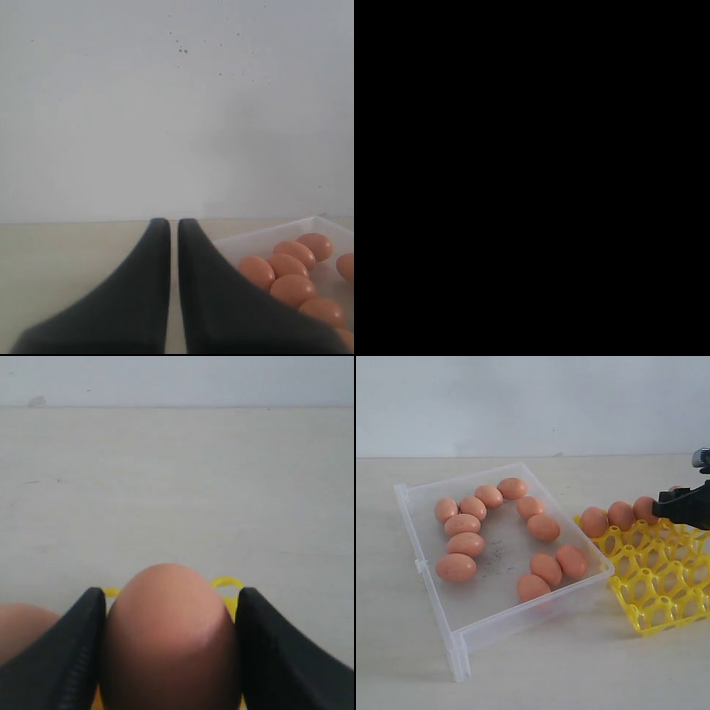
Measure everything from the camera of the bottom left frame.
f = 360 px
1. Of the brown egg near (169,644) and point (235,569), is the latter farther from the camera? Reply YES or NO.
YES
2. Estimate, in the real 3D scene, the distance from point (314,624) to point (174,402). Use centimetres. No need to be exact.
24 cm
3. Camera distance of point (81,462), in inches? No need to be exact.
11 in
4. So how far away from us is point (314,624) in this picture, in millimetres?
178 mm
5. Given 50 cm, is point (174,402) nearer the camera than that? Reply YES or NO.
YES
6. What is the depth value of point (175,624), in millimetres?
94 mm
